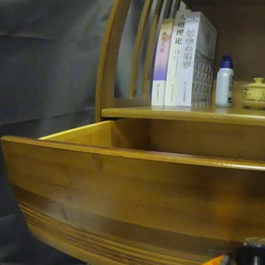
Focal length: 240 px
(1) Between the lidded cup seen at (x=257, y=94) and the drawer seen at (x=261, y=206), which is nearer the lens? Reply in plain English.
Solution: Of the lidded cup seen at (x=257, y=94) and the drawer seen at (x=261, y=206), the one nearer the lens is the drawer.
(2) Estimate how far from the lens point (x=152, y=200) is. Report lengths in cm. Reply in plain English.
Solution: Along the camera's viewing axis, point (x=152, y=200) is 15.8 cm out.
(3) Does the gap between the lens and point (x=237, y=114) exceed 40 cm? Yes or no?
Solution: No
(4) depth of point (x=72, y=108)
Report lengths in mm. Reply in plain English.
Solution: From the lens, point (x=72, y=108) is about 976 mm away.
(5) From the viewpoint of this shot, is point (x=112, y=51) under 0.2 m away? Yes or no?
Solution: No
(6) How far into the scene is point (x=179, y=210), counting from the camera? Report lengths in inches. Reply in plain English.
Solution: Relative to the camera, point (x=179, y=210) sits at a depth of 5.8 in.
